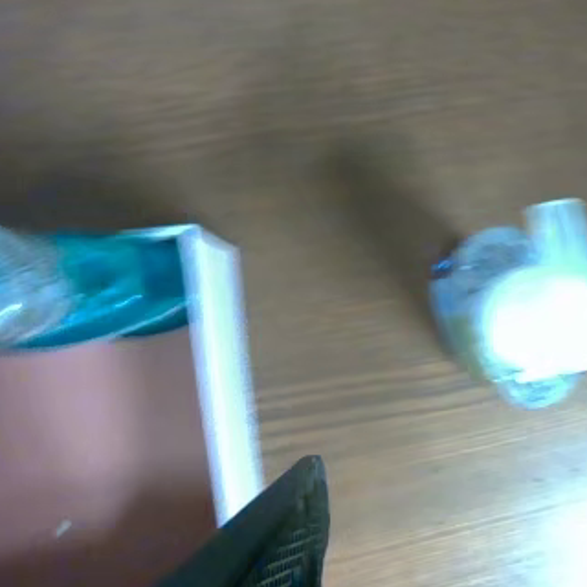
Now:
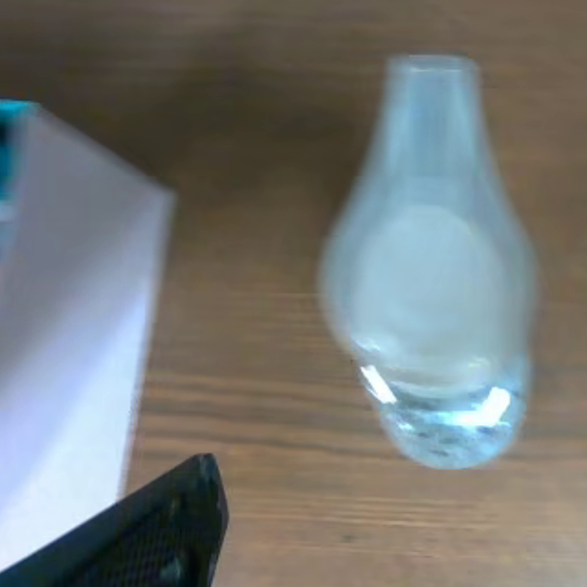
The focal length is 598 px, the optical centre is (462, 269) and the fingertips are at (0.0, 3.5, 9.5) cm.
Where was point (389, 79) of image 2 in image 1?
[385, 123]
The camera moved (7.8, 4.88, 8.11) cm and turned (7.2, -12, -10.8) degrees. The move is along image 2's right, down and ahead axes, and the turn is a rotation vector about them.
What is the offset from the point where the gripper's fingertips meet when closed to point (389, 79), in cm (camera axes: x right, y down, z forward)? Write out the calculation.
Match in image 1: (385, 123)
Lens distortion: small
Corrected for the turn = (385, 123) rotated by (-7.2, 12, 10.8) degrees = (532, 201)
Disparity in x = 532 − 389 = 143 px
Pixels from centre = 532 − 462 = 70 px
Depth = (focal length × move right − pixels from centre × move ahead) ÷ disparity = (598 × 7.8 − 70 × 8.11) ÷ 143 = (4664.4 − 567.7) ÷ 143 = 4096.7 ÷ 143 = 28.6 cm
Right of the camera = (x − centre x) × depth ÷ focal length = (389 − 462) × 28.6 ÷ 598 = -3.5 cm
Down from the camera = (y − centre y) × depth ÷ focal length = (79 − 269) × 28.6 ÷ 598 = -9.1 cm
Offset = (right, down, depth) − fingertips = (-3.5, -9.1, 28.6) − (0.0, 3.5, 9.5) = (-3.5, -12.6, 19.1) cm
Is that point where the fingertips would close? no
